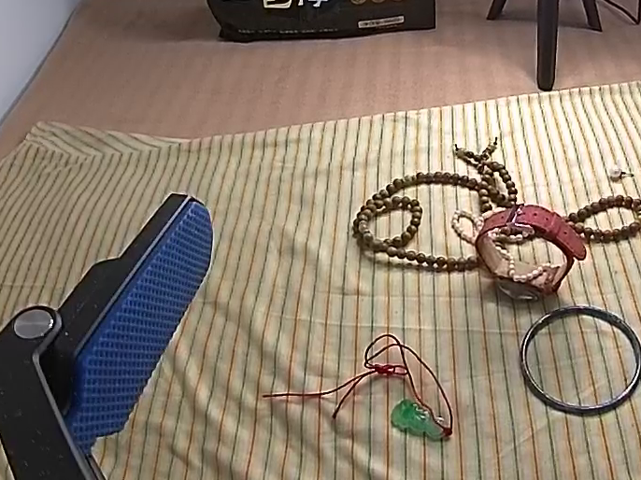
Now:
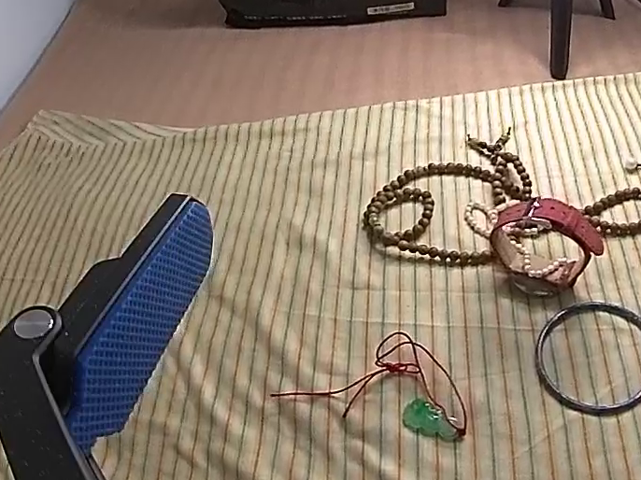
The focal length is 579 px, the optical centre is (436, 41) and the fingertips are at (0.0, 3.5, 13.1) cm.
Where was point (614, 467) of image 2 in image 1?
[597, 466]
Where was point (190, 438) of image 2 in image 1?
[185, 438]
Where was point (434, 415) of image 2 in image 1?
[422, 415]
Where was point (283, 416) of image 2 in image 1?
[275, 417]
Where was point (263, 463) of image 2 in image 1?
[255, 462]
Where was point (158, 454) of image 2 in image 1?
[154, 454]
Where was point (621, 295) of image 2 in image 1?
[605, 299]
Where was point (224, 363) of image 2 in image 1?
[218, 367]
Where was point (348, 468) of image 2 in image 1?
[338, 467]
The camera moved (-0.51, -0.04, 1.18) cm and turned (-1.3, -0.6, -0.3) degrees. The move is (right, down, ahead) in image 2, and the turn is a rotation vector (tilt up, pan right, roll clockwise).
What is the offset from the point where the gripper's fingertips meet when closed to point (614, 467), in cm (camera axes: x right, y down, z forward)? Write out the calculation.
In image 1: (597, 466)
Lens distortion: too large to triangulate
Depth ≈ 22.0 cm
Right of the camera ≈ 8.9 cm
Down from the camera ≈ 21.2 cm
Offset = (right, down, depth) - fingertips = (8.9, 21.2, 22.0) - (0.0, 3.5, 13.1) = (8.9, 17.7, 8.9) cm
Between the fingers? no
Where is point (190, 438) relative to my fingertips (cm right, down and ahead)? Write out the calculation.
In image 1: (185, 438)
Lens distortion: too large to triangulate
Depth ≈ 23.4 cm
Right of the camera ≈ -13.2 cm
Down from the camera ≈ 21.2 cm
Offset = (right, down, depth) - fingertips = (-13.2, 21.2, 23.4) - (0.0, 3.5, 13.1) = (-13.2, 17.7, 10.3) cm
Between the fingers? no
